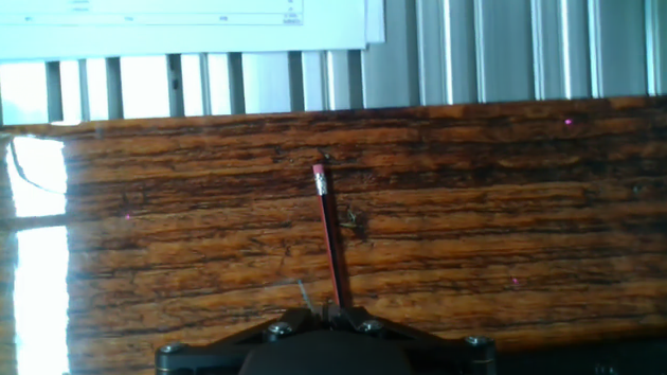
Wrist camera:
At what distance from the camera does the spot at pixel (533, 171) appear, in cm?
The depth is 32.1 centimeters.
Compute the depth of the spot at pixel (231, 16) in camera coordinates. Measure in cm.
I'd say 31.4 centimeters.
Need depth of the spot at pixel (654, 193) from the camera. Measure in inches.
Looks like 12.7 inches.
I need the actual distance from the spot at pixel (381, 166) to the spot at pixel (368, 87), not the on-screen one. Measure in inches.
Around 2.1 inches, point to point.
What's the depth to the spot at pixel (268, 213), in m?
Estimated at 0.318 meters.
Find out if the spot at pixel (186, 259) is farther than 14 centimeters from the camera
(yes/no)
Yes.
